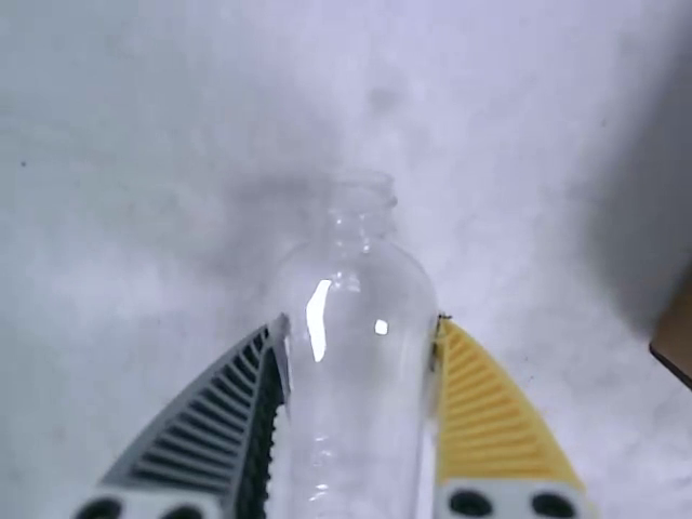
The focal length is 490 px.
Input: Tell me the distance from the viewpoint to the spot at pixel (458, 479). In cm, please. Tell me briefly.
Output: Relative to the camera, the spot at pixel (458, 479) sits at a depth of 8.2cm.
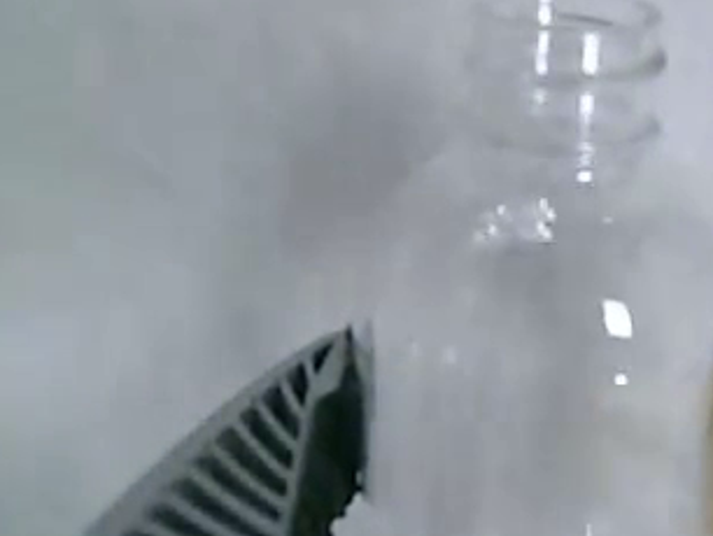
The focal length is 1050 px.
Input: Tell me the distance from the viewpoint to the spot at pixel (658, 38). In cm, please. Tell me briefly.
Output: Relative to the camera, the spot at pixel (658, 38) sits at a depth of 12.8cm.
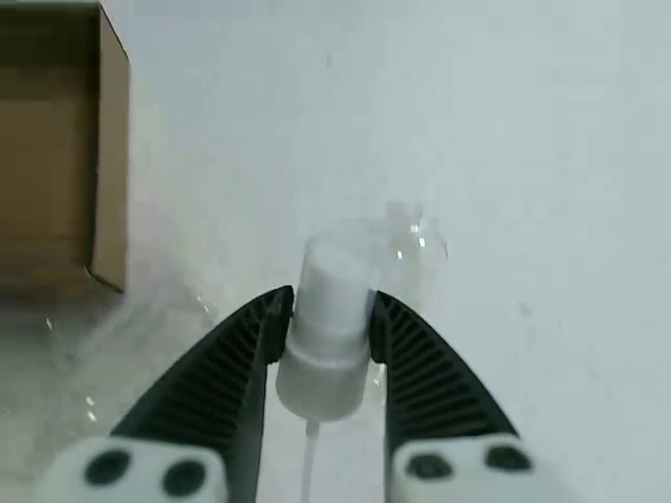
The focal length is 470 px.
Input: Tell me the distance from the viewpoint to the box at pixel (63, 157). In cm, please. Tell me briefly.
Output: Relative to the camera, the box at pixel (63, 157) sits at a depth of 32.2cm.
